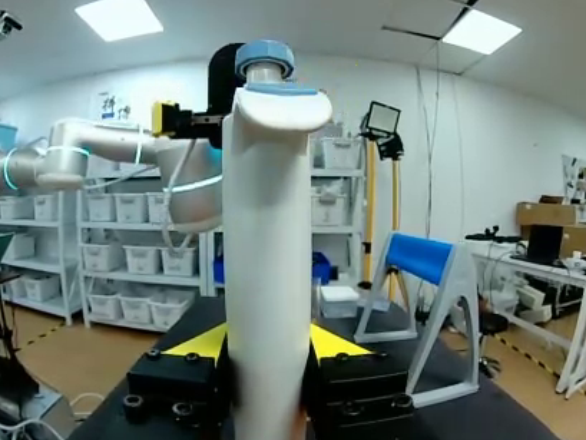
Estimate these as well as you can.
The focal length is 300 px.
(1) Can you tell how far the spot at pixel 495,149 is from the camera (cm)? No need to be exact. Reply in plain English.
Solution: In this image, the depth of the spot at pixel 495,149 is roughly 283 centimeters.
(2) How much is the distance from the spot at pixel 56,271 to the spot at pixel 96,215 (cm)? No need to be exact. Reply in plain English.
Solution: The segment joining the spot at pixel 56,271 and the spot at pixel 96,215 has a length of 72 centimeters.
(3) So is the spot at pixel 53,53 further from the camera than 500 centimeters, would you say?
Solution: no
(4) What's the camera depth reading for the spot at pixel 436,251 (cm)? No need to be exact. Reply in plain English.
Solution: The estimated depth of the spot at pixel 436,251 from the camera is 46 centimeters.
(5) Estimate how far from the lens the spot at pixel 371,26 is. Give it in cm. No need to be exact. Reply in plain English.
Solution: The spot at pixel 371,26 appears at a camera distance of 213 centimeters.
